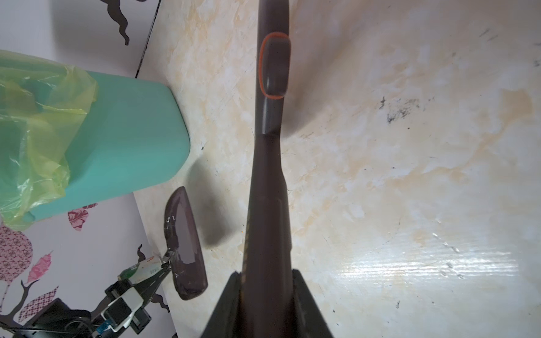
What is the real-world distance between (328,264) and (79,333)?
1.518ft

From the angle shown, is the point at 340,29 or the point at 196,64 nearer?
the point at 340,29

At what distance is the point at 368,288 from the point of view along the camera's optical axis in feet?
0.749

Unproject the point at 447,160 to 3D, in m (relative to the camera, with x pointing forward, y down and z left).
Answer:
(0.167, -0.006, -0.140)

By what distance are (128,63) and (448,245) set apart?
73.4 cm

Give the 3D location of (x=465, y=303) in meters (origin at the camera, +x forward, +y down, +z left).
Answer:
(0.176, 0.103, -0.160)

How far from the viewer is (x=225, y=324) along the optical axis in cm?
6.5

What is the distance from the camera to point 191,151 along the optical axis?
1.391 ft

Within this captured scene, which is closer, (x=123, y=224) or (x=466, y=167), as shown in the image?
(x=466, y=167)

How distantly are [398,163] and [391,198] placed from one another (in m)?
0.032

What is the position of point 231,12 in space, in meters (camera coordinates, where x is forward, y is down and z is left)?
(0.286, -0.209, 0.056)

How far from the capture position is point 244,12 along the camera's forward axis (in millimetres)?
271

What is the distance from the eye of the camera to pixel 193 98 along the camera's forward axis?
0.384 m

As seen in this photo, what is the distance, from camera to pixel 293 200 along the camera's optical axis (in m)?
0.273

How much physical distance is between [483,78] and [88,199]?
509 mm

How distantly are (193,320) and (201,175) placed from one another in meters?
0.430

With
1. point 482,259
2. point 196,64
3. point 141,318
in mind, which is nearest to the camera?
point 482,259

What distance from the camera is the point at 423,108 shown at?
17.0 cm

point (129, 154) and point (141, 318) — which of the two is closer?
point (129, 154)

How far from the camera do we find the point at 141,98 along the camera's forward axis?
0.367 m

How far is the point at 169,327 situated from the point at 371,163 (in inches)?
35.64

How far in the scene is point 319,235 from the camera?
25.8cm

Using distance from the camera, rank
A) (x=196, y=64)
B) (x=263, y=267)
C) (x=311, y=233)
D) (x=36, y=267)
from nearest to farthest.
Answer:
1. (x=263, y=267)
2. (x=311, y=233)
3. (x=196, y=64)
4. (x=36, y=267)
